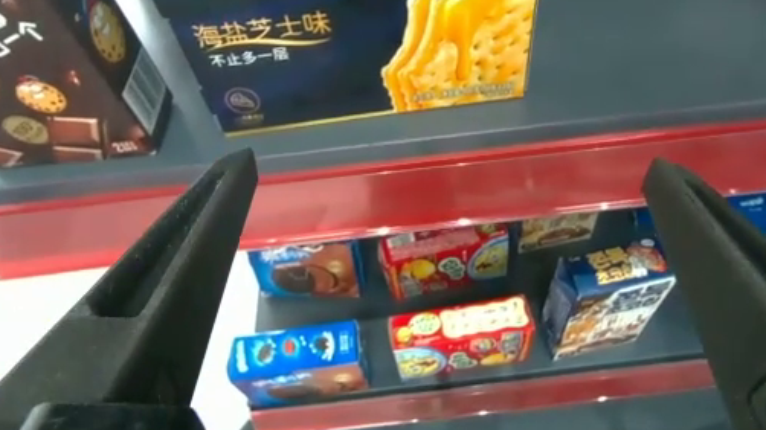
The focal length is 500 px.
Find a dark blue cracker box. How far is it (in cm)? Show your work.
Pixel: (293, 366)
Opposite edges: (229, 377), (361, 352)
Size in the image = √((361 − 229)² + (377 − 352)²) = 134 px
Real size ≈ 13.3 cm
Depth = focal length × real size ÷ size in the image = 500 × 13.3 ÷ 134 = 49.6 cm
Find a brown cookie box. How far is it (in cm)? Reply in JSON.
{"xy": [46, 93], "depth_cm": 21.1}
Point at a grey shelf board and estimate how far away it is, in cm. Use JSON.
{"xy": [740, 38], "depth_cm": 26.5}
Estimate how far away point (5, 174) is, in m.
0.243
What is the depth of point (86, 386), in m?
0.067
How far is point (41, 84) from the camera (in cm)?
20.8
